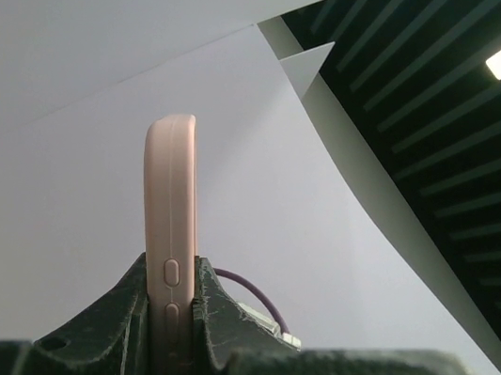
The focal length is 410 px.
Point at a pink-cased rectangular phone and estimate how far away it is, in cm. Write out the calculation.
Location: (169, 149)
Endpoints: (147, 267), (194, 267)
Size in pixels = 194 - 147 = 47 px
Actual size ≈ 1.2 cm
Depth = focal length * actual size / size in pixels = 410 * 1.2 / 47 = 10.5 cm
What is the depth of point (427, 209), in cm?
251.6
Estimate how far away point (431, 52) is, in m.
2.01
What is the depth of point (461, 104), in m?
2.01
